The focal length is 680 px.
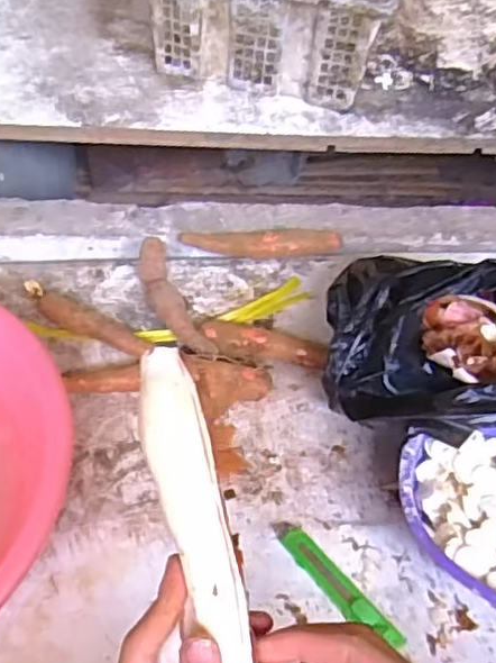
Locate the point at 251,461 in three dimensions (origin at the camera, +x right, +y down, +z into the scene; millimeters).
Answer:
(3, 130, 675)

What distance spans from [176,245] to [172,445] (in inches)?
23.04

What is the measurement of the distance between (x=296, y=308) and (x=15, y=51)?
0.62 meters

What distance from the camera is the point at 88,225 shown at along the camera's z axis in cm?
86.5

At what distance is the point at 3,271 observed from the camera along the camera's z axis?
2.669 ft

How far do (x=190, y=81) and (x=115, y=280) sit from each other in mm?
389

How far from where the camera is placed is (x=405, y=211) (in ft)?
3.03

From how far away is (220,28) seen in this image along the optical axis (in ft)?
3.15

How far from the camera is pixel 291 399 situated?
0.73m

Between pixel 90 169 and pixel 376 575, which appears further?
pixel 90 169

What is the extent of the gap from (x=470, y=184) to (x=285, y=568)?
152.4 centimetres

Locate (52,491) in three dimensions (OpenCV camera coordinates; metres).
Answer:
(-0.151, 0.124, 0.509)

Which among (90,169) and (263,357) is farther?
(90,169)

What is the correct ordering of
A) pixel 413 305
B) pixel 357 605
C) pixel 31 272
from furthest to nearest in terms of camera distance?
pixel 31 272 > pixel 413 305 > pixel 357 605

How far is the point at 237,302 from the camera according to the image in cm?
81.5

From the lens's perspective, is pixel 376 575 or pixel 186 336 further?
pixel 186 336

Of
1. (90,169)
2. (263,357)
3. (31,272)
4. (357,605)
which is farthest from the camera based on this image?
(90,169)

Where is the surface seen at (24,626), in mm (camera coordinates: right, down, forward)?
(-188, 248, 548)

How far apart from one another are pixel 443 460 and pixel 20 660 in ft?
1.35

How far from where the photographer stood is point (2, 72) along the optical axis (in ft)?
3.28

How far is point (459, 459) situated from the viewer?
642mm

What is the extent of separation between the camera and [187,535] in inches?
12.03

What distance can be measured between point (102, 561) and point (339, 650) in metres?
0.34
